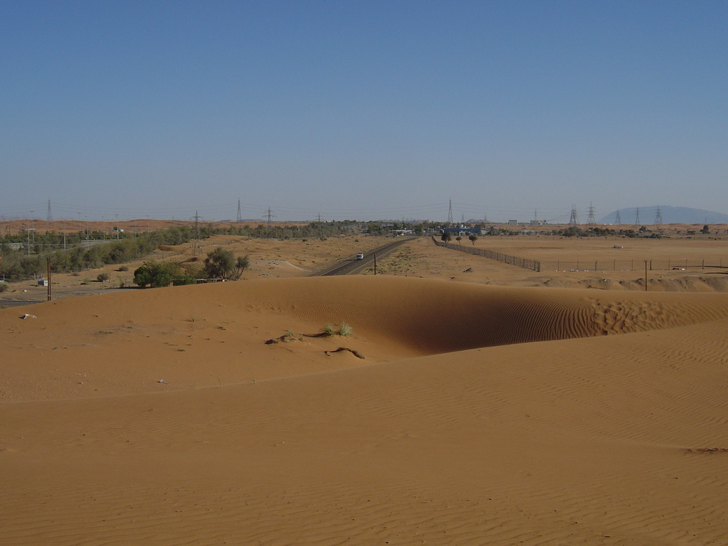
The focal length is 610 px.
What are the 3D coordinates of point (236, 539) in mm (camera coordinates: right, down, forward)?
(-1278, 2677, 6225)

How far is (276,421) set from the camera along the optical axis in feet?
41.2

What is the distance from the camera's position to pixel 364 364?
23896mm

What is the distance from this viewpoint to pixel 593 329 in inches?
1069

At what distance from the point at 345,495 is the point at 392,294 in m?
26.7

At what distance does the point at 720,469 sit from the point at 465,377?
801 centimetres

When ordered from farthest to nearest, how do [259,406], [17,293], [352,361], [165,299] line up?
1. [17,293]
2. [165,299]
3. [352,361]
4. [259,406]

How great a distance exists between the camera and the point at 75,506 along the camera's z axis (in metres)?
7.12

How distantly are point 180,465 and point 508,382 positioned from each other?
9.58m

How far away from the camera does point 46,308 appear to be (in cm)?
2849

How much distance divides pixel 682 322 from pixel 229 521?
2507cm

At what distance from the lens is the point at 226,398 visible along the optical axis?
47.8 feet

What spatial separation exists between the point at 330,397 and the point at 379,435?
3.31m

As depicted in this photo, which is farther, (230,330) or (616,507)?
(230,330)

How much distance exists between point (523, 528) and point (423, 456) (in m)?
3.49

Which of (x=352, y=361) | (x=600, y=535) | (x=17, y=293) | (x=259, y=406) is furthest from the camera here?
(x=17, y=293)

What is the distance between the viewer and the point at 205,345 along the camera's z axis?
23589mm

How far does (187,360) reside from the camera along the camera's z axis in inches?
838

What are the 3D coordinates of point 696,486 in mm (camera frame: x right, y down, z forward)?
(4585, 2949, 8336)

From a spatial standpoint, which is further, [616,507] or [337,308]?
[337,308]

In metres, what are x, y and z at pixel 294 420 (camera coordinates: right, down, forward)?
(-1.42, 3.03, 12.62)

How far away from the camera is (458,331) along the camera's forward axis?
29506mm

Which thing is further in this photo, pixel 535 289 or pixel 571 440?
pixel 535 289
